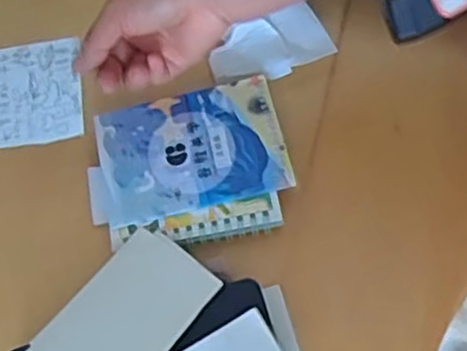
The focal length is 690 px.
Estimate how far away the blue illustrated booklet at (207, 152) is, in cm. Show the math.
Edges: (102, 173), (280, 130)
True size ≈ 12.5 cm
Apparent size = √((280 − 102)² + (173 − 130)²) = 183 px
Depth = focal length × true size / apparent size = 690 × 12.5 / 183 = 47.1 cm
